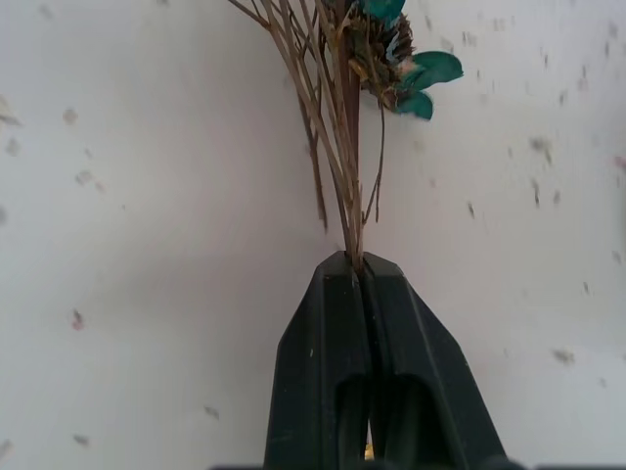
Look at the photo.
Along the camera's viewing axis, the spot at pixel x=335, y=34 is 10.2 centimeters out.
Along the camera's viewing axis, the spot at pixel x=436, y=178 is 12.8 centimeters out.
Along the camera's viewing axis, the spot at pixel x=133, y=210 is 11.3 centimeters out.
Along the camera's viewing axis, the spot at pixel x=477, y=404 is 6.0 centimeters out.
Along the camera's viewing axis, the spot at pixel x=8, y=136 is 11.3 centimeters out.
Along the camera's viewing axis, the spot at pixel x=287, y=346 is 6.8 centimeters out.
